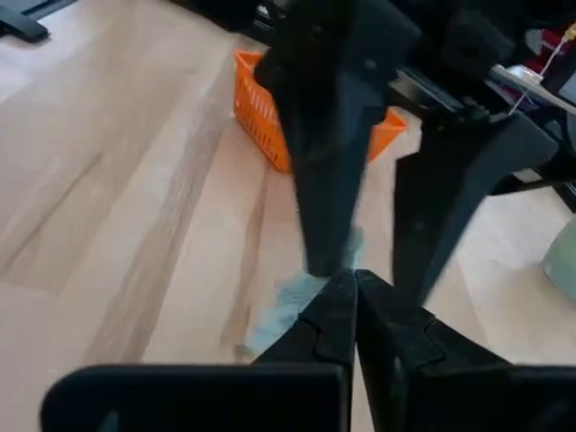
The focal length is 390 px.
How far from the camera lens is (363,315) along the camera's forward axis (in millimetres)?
85

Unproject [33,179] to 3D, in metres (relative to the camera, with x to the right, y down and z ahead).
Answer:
(-0.147, -0.021, 0.234)

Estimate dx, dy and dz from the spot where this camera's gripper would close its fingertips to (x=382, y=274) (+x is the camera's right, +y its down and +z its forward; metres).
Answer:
(0.055, 0.026, 0.187)

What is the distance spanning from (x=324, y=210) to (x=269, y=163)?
23.3 centimetres

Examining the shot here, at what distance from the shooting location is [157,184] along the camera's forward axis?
27.1cm

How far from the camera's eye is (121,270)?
21.4 centimetres

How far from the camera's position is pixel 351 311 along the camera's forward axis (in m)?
0.077

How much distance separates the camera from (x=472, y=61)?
136mm

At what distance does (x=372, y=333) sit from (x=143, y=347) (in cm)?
14.4

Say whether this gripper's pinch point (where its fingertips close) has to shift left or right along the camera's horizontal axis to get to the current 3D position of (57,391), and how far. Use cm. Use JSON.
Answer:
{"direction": "left", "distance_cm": 3.9}

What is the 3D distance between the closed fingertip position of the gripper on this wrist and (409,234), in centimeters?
4.6

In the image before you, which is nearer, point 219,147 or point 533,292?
point 219,147

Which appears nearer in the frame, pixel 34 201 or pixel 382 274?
pixel 34 201

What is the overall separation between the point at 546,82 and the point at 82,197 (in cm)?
263.7

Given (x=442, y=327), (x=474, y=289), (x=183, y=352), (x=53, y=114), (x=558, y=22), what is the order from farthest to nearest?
(x=474, y=289)
(x=53, y=114)
(x=183, y=352)
(x=558, y=22)
(x=442, y=327)

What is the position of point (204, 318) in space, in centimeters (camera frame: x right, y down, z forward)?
(-4.5, 5.5, 21.2)

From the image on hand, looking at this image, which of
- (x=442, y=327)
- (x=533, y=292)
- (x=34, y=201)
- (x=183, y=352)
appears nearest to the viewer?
(x=442, y=327)

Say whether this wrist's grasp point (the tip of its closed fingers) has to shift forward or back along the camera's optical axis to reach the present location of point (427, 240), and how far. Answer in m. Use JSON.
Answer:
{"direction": "forward", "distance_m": 0.026}

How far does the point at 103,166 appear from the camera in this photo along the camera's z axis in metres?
0.263

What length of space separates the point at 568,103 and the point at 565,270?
90.94 inches

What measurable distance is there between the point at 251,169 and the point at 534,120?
219mm

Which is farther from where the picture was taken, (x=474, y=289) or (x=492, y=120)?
(x=474, y=289)

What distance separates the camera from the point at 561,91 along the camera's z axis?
6.816 ft

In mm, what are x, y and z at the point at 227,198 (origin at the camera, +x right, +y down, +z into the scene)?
(-44, -13, 288)

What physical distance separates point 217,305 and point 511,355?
229 millimetres

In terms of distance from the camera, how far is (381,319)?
7.4 centimetres

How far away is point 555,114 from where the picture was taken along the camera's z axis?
0.144 meters
